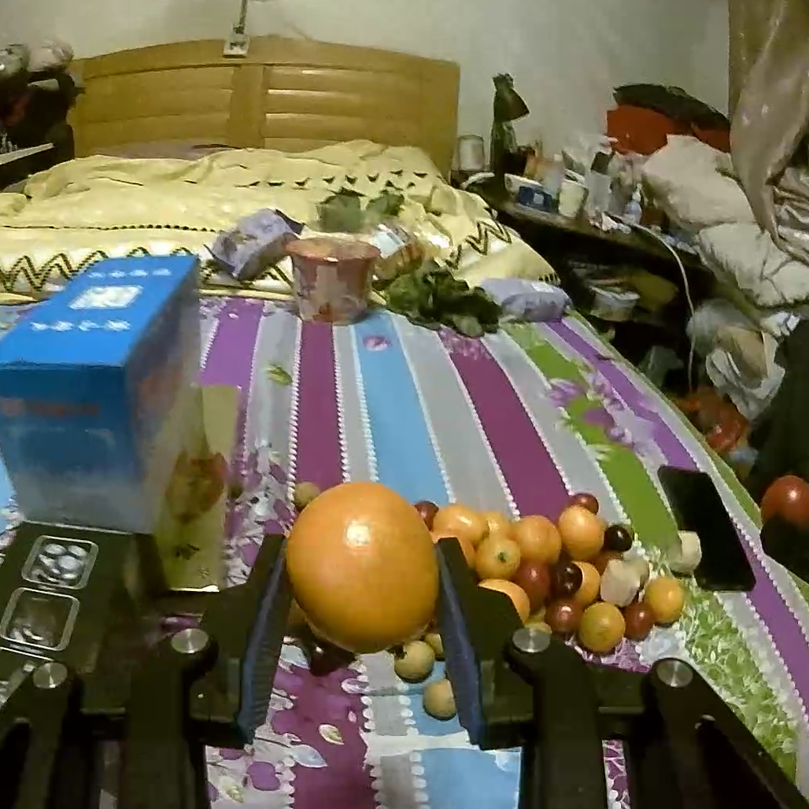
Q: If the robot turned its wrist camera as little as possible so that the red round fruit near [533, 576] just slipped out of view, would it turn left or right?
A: Left
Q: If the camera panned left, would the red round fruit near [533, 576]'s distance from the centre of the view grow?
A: Yes
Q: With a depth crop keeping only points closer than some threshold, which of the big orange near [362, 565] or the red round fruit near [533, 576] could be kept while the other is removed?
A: The big orange
